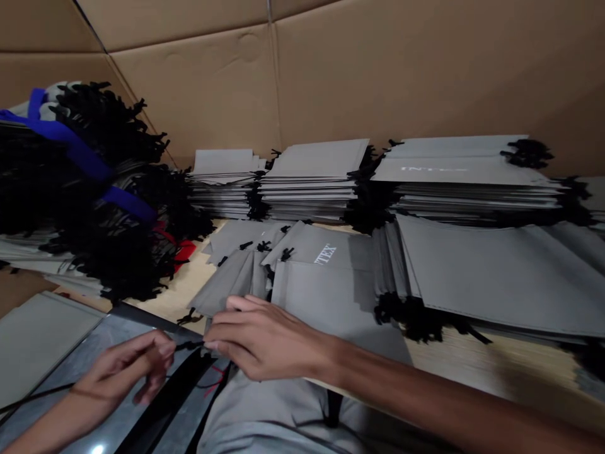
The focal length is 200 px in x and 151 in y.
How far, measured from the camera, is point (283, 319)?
0.250m

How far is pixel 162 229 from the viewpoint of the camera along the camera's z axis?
32.5cm

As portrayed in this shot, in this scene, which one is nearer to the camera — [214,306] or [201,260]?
[214,306]

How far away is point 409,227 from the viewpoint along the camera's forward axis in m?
0.340

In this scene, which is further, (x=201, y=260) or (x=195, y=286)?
(x=201, y=260)

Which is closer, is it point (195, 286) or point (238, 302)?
point (238, 302)

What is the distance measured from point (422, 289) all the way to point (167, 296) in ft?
1.244

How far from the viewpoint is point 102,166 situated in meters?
0.201

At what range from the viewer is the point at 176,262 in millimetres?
364

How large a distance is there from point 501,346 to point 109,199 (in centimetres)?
54.6

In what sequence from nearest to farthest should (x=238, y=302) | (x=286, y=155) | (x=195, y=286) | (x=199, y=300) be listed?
(x=238, y=302) < (x=199, y=300) < (x=195, y=286) < (x=286, y=155)

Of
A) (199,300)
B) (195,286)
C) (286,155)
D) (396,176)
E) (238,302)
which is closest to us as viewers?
(238,302)

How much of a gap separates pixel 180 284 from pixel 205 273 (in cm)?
5.3

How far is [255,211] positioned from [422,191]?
31.3 centimetres

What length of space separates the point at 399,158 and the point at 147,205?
19.09 inches

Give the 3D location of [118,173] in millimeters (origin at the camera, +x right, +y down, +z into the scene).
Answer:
(-261, -102, 226)

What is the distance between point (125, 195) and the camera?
24.3cm

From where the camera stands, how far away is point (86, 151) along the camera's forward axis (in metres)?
0.180

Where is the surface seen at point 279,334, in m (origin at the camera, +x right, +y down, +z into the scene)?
(-0.027, 0.155, 0.217)

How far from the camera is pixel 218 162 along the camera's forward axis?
51.9 cm

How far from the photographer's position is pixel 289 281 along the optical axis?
0.328 meters

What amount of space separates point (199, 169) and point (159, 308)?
46.7cm

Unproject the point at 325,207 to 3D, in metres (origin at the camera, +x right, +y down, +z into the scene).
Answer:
(0.040, -0.052, 0.420)
